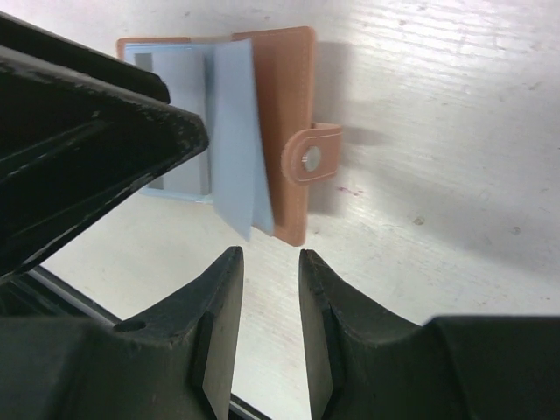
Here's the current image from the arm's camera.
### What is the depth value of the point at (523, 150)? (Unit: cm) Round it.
around 17 cm

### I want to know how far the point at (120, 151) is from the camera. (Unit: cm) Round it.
around 12 cm

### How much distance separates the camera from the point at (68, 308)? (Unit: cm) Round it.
around 37 cm

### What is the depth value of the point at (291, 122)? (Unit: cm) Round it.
around 18 cm

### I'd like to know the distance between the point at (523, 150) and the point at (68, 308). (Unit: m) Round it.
around 0.39 m

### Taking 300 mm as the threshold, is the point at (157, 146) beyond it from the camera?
no

